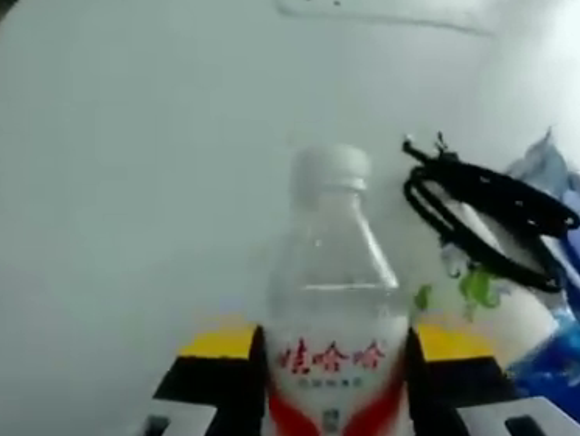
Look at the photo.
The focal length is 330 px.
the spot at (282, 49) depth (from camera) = 264 millimetres
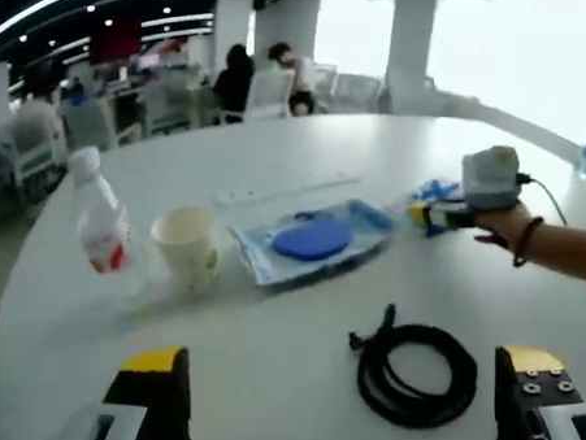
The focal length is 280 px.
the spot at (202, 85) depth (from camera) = 2533 millimetres
